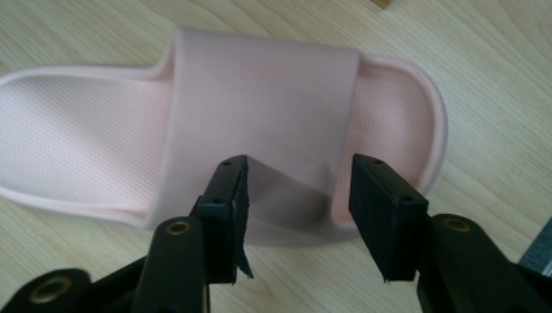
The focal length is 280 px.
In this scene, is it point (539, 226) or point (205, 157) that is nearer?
point (205, 157)

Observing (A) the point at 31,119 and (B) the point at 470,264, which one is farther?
(A) the point at 31,119

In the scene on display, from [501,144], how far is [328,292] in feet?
0.465

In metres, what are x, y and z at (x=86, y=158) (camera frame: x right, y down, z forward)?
(-0.100, 0.001, 0.149)

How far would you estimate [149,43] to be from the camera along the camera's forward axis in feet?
0.608

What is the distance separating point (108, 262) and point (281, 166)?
0.446 feet

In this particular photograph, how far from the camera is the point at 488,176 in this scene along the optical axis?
6.84 inches

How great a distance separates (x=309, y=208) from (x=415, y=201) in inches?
2.29

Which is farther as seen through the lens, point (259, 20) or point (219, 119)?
point (259, 20)

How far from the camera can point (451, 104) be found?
7.00 inches

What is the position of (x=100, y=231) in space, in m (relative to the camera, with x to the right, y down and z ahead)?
(-0.109, 0.046, 0.176)

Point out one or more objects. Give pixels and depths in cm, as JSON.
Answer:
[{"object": "strap", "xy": [261, 98], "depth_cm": 11.0}]

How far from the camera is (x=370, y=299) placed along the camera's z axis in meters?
0.170

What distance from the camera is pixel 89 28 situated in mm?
187

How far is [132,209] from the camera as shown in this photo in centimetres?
14.7

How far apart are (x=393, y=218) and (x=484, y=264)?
21 millimetres

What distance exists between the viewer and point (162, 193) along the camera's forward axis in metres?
0.108

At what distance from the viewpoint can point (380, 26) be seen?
18.2cm
